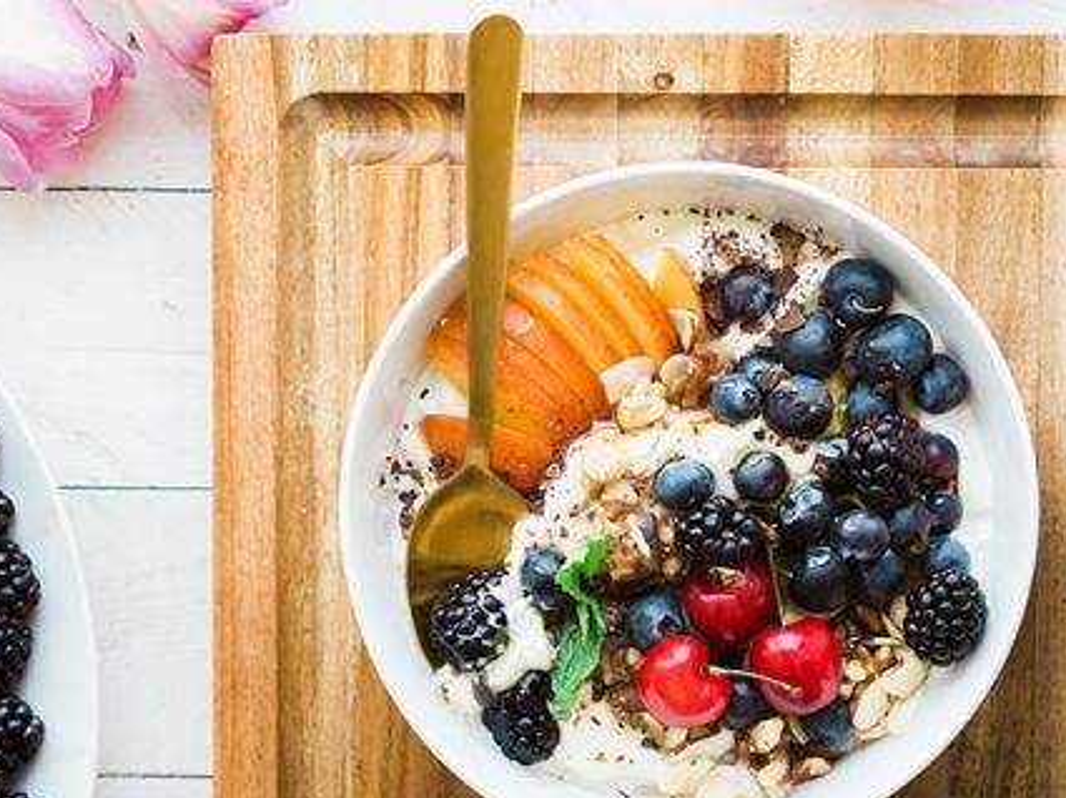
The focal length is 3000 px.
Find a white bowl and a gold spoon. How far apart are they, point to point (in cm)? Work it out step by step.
White bowl: pixel (979, 525), depth ≈ 70.8 cm
Gold spoon: pixel (475, 490), depth ≈ 71.3 cm
Difference in the image plane ≈ 11.9 cm
Depth difference = 71.3 − 70.8 = 0.5 cm
Distance = √(difference in the image plane² + depth difference²) = √(11.9² + 0.5²) = 11.9 cm
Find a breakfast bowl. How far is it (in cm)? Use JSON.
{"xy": [588, 751], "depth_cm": 71.7}
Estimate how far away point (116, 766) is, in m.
0.819
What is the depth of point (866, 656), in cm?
70.4
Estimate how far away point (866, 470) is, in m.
0.682
